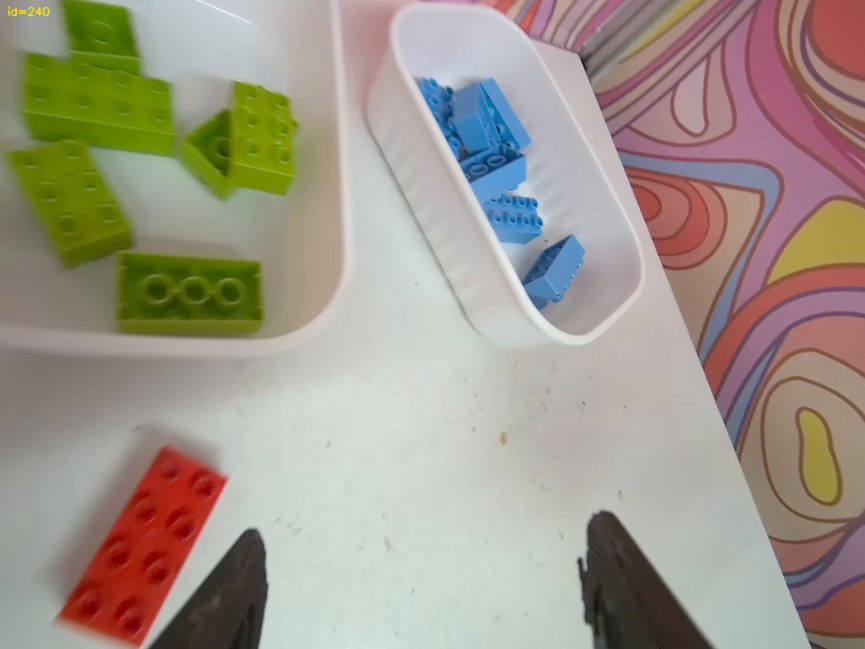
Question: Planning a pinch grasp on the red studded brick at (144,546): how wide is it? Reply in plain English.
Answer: Best guess: 0.031 m.

